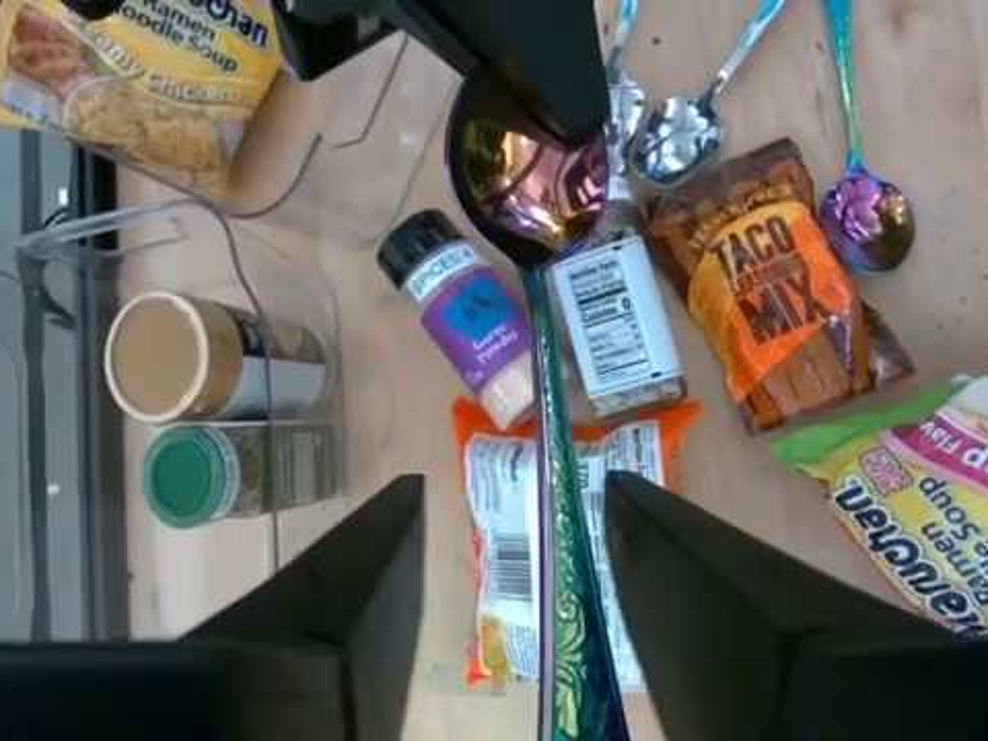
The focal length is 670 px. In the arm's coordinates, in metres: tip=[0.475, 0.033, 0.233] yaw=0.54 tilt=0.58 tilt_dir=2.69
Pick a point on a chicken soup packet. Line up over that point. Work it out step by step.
Chicken soup packet: at (134, 83)
Where the gripper would land: (628, 472)
Offset right in the image: about -0.242 m
Offset up in the image: about 0.207 m
Image right, in the arm's axes = (cos(yaw), sin(yaw)) = (cos(0.54), sin(0.54)) = (0.858, 0.514)
Image up, in the arm's axes = (-sin(yaw), cos(yaw)) = (-0.514, 0.858)
Move = offset right * image right + offset up * image up = -0.242 * (0.858, 0.514) + 0.207 * (-0.514, 0.858) = (-0.314, 0.053) m
Goal = tip + move = (0.475, 0.033) + (-0.314, 0.053) = (0.161, 0.086) m
Distance to move = sqrt((-0.314)^2 + 0.053^2) = 0.318 m
Lined up before moving (within 0.02 m)? 0.318 >= 0.02, so no
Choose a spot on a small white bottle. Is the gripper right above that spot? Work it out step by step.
Small white bottle: at (624, 328)
Where the gripper would land: (628, 472)
Offset right in the image: about 0.004 m
Offset up in the image: about 0.063 m
Image right, in the arm's axes = (cos(yaw), sin(yaw)) = (cos(0.54), sin(0.54)) = (0.858, 0.514)
Image up, in the arm's axes = (-sin(yaw), cos(yaw)) = (-0.514, 0.858)
Move = offset right * image right + offset up * image up = 0.004 * (0.858, 0.514) + 0.063 * (-0.514, 0.858) = (-0.029, 0.056) m
Goal = tip + move = (0.475, 0.033) + (-0.029, 0.056) = (0.446, 0.089) m
Distance to move = sqrt((-0.029)^2 + 0.056^2) = 0.063 m
Lined up (within 0.02 m)? 0.063 >= 0.02, so no
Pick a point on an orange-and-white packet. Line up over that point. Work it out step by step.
Orange-and-white packet: at (501, 538)
Where the gripper would land: (628, 472)
Offset right in the image: about -0.057 m
Offset up in the image: about -0.030 m
Image right, in the arm's axes = (cos(yaw), sin(yaw)) = (cos(0.54), sin(0.54)) = (0.858, 0.514)
Image up, in the arm's axes = (-sin(yaw), cos(yaw)) = (-0.514, 0.858)
Move = offset right * image right + offset up * image up = -0.057 * (0.858, 0.514) + (-0.030) * (-0.514, 0.858) = (-0.033, -0.055) m
Goal = tip + move = (0.475, 0.033) + (-0.033, -0.055) = (0.442, -0.022) m
Distance to move = sqrt((-0.033)^2 + (-0.055)^2) = 0.064 m
Lined up before moving (within 0.02 m)? 0.064 >= 0.02, so no
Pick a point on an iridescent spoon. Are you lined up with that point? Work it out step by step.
Iridescent spoon: at (527, 167)
Where the gripper would land: (628, 472)
Offset right in the image: about -0.001 m
Offset up in the image: about 0.066 m
Image right, in the arm's axes = (cos(yaw), sin(yaw)) = (cos(0.54), sin(0.54)) = (0.858, 0.514)
Image up, in the arm's axes = (-sin(yaw), cos(yaw)) = (-0.514, 0.858)
Move = offset right * image right + offset up * image up = -0.001 * (0.858, 0.514) + 0.066 * (-0.514, 0.858) = (-0.035, 0.056) m
Goal = tip + move = (0.475, 0.033) + (-0.035, 0.056) = (0.440, 0.089) m
Distance to move = sqrt((-0.035)^2 + 0.056^2) = 0.066 m
Lined up (within 0.02 m)? 0.066 >= 0.02, so no
